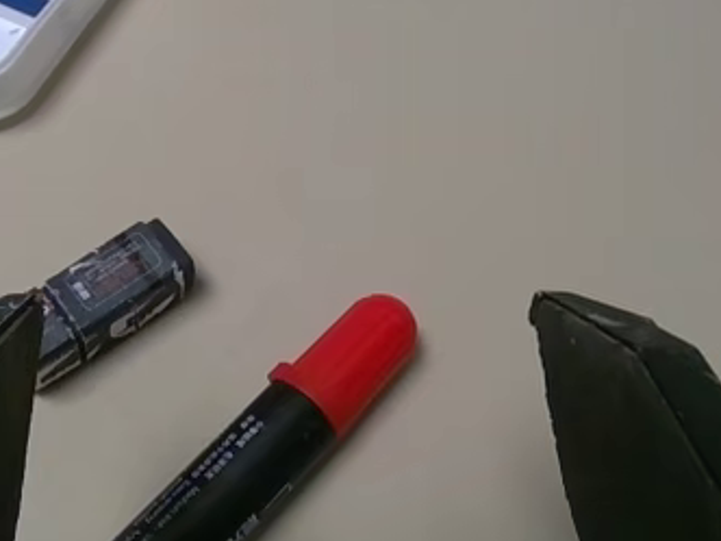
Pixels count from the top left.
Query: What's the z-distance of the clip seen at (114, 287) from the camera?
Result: Roughly 179 millimetres
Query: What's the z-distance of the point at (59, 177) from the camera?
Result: Roughly 201 millimetres
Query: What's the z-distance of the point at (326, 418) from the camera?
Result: Roughly 175 millimetres
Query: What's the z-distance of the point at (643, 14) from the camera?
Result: Roughly 250 millimetres
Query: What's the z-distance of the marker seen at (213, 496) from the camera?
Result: Roughly 161 millimetres
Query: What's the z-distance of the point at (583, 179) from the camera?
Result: Roughly 221 millimetres
